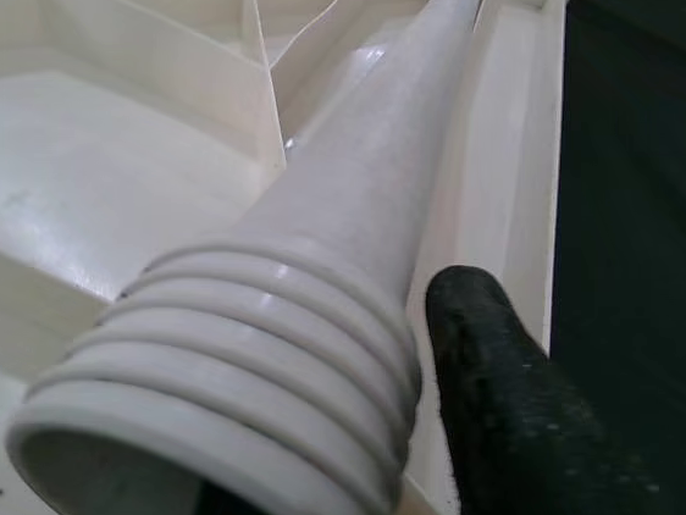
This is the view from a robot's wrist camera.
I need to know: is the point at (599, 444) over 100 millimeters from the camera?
no

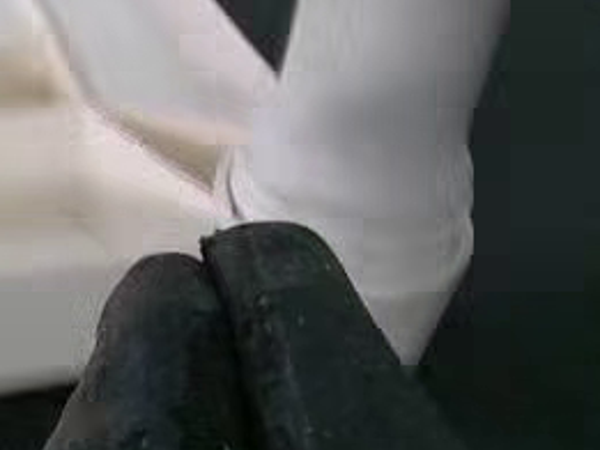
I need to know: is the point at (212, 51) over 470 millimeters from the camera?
no

